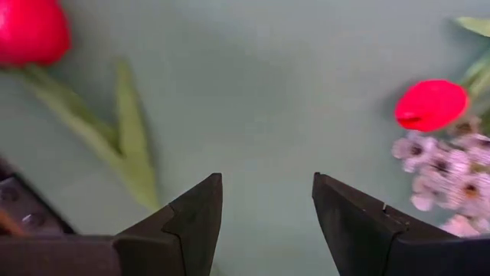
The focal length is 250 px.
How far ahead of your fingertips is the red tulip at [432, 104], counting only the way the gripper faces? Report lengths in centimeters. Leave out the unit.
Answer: 5.8
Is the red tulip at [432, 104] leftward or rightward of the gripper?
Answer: right
